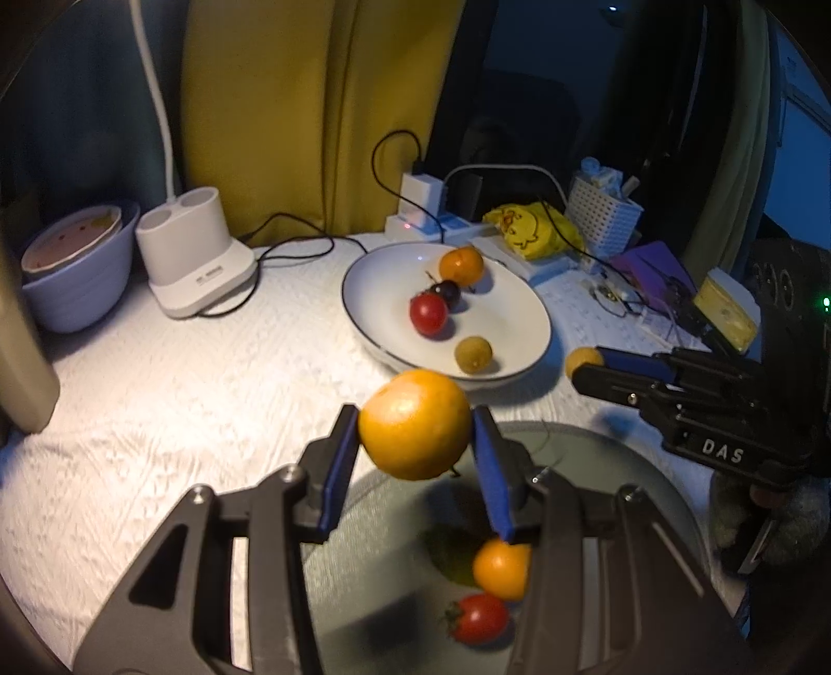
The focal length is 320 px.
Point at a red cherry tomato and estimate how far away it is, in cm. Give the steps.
Location: (428, 310)
Endpoints: (419, 294), (438, 332)
Span in the image = √((438 − 419)² + (332 − 294)²) = 42 px
Physical span ≈ 3.2 cm
Distance = focal length × physical span ÷ span in the image = 320 × 3.2 ÷ 42 = 24.4 cm
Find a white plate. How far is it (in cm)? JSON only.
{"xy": [506, 312], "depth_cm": 29.2}
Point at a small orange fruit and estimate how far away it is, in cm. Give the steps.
Location: (463, 266)
Endpoints: (440, 275), (483, 260)
Span in the image = √((483 − 440)² + (275 − 260)²) = 46 px
Physical span ≈ 4.3 cm
Distance = focal length × physical span ÷ span in the image = 320 × 4.3 ÷ 46 = 29.9 cm
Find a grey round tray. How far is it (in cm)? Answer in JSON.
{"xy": [379, 598], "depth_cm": 11.3}
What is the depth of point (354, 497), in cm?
15.3
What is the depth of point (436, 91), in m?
0.254
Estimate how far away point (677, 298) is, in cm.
33.5
